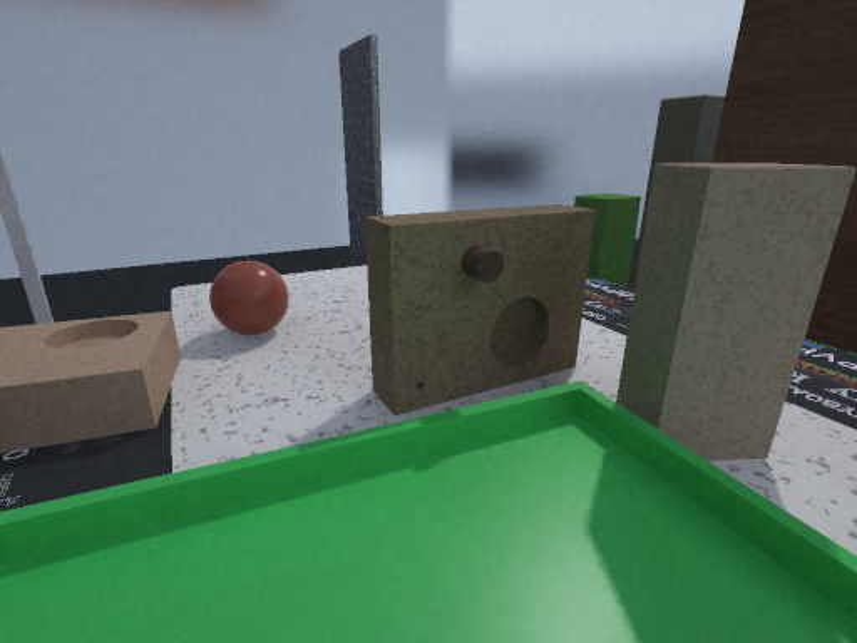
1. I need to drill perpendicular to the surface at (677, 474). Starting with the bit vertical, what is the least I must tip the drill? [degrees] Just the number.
89
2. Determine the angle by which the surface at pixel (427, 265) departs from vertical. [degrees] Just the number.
0
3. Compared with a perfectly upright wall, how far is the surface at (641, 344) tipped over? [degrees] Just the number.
0
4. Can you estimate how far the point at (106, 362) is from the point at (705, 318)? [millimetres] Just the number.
281
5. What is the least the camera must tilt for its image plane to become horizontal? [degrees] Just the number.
70
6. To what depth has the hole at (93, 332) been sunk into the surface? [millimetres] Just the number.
10
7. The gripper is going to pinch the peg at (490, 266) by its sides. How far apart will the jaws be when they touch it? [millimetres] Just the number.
16
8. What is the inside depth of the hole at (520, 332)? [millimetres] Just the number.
12
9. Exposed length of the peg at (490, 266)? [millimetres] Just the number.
15
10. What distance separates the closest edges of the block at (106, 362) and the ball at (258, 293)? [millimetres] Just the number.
30
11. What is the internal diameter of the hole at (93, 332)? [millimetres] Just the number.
46
